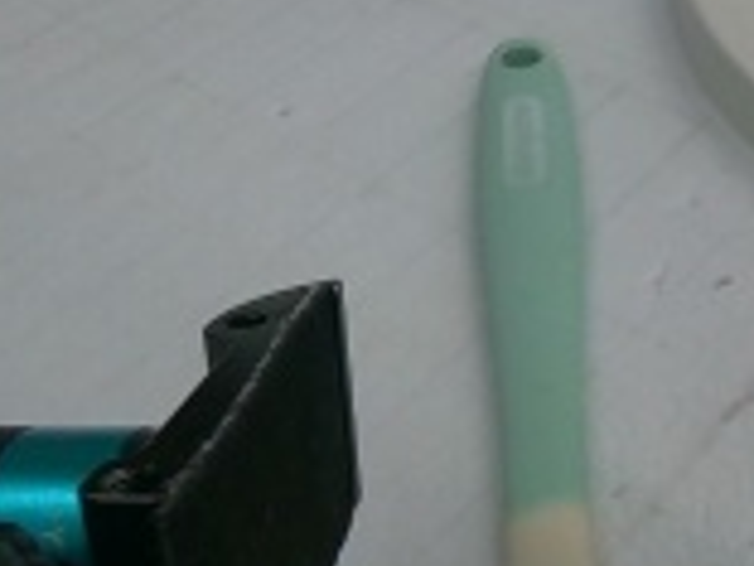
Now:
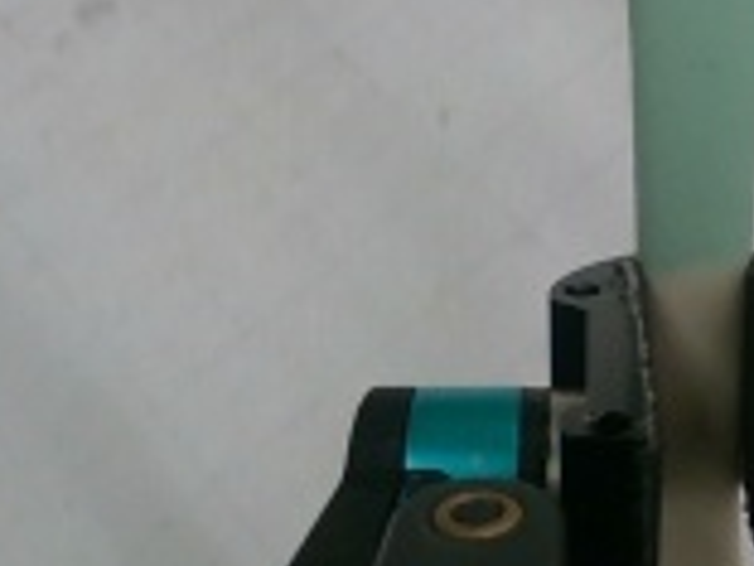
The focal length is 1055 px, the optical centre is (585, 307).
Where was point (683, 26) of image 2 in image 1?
moved
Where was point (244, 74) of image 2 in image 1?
[77, 104]
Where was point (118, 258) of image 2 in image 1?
out of view
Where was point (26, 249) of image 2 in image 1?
out of view
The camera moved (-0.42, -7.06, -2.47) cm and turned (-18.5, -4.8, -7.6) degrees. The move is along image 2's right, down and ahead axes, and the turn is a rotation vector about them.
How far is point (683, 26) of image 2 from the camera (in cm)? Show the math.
Match in image 1: it moved, so can't triangulate
Depth by eye ≈ 9.2 cm
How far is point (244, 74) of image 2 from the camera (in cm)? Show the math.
Match in image 1: (77, 104)
Lens distortion: small
Without the rotation = (77, 104) rotated by (18.5, 4.8, 7.6) degrees = (180, -341)
Disparity in y = -341 - 74 = -415 px
Pixels from centre = -341 - 307 = -648 px
Depth = (focal length × move down - pixels from centre × move ahead) / disparity = (1055 × (-7.06) - (-648) × (-2.47)) / (-415) = (-7448.3 - 1600.56) / (-415) = -9048.86 / (-415) = 21.8 cm
